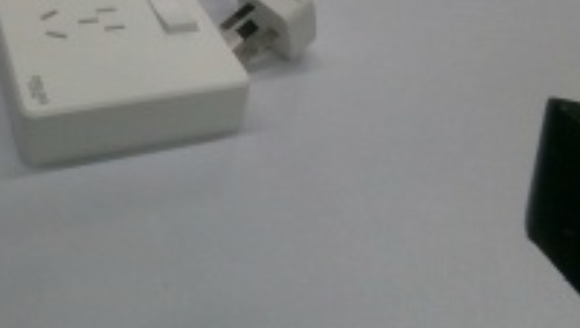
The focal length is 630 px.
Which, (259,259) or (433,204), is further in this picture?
(433,204)

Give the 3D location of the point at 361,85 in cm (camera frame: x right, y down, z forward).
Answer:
(3.1, -3.7, 29.6)

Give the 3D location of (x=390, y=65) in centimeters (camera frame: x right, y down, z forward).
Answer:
(4.7, -4.8, 31.3)

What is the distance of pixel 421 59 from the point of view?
0.324m

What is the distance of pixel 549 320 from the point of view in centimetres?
22.8

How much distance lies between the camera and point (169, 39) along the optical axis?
24.4 cm

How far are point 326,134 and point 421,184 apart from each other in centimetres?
4.2

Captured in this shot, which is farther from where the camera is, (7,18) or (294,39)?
(294,39)

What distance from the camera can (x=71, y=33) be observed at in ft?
0.761

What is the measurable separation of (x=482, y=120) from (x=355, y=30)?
77 mm

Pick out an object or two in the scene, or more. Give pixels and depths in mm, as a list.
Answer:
- power strip (100, 7): 247 mm

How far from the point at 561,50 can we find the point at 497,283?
18.1 cm

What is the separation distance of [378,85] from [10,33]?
16.5 cm

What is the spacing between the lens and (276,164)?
0.247 metres

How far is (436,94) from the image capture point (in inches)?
12.01

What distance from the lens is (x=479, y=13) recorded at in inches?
14.65

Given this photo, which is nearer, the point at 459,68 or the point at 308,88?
the point at 308,88

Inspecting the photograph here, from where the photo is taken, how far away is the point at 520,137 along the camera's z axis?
29.6 centimetres
